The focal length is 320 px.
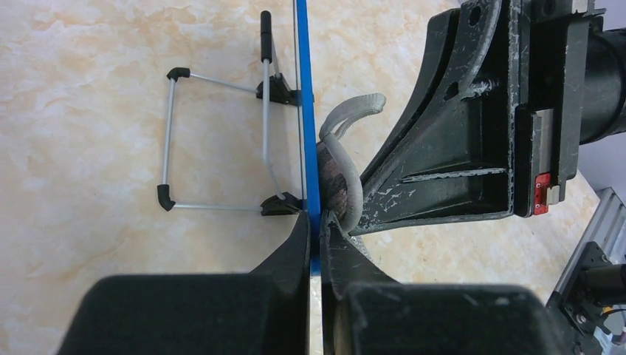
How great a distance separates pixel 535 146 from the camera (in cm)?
13.7

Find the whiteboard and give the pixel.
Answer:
[304,111]

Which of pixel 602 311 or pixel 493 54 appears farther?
pixel 602 311

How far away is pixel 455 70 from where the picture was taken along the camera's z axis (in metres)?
0.144

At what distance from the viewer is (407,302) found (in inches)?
1.27

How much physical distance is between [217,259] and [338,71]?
0.324 m

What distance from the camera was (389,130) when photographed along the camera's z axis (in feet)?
1.597

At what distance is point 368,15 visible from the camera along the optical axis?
571 millimetres

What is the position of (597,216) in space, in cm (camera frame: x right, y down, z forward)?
(59.0, 8.2, 66.6)

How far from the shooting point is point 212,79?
382 mm

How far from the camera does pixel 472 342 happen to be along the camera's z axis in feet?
0.098

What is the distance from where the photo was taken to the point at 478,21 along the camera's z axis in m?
0.135

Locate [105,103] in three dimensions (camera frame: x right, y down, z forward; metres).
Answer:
(-0.217, -0.075, 0.321)

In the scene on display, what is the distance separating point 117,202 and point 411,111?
276 mm

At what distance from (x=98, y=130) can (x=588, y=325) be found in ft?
2.445

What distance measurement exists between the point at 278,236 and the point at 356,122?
21.0 centimetres

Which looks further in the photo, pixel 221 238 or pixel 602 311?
pixel 602 311

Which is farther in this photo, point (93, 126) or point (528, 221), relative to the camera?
point (528, 221)
